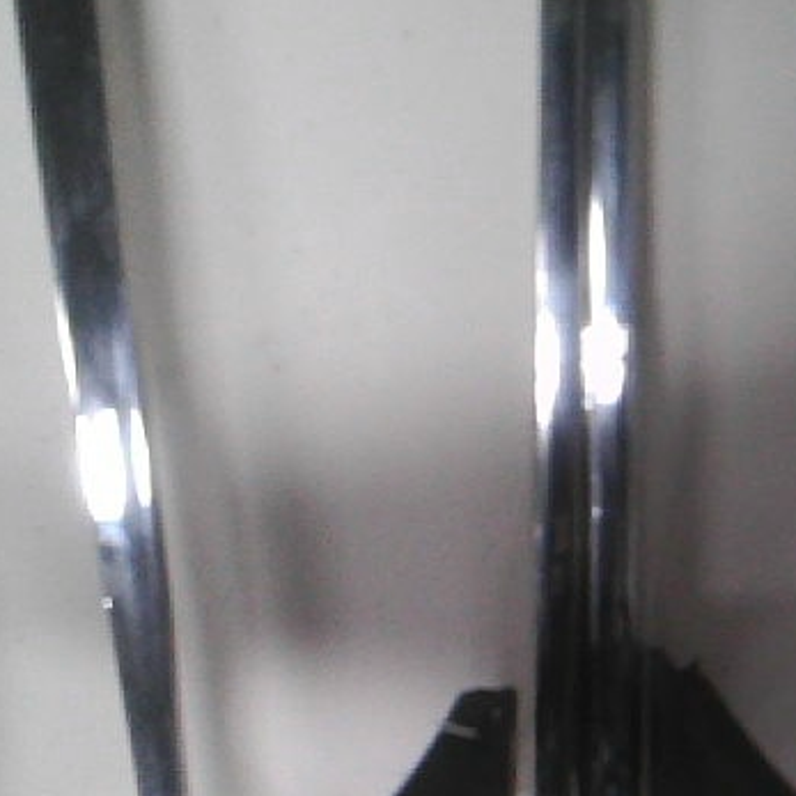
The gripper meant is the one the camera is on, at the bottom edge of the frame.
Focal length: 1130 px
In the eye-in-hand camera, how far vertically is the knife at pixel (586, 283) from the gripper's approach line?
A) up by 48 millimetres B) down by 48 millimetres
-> A)
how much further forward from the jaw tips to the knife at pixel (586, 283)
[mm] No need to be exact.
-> 13 millimetres
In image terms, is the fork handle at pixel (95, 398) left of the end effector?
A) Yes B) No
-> A)
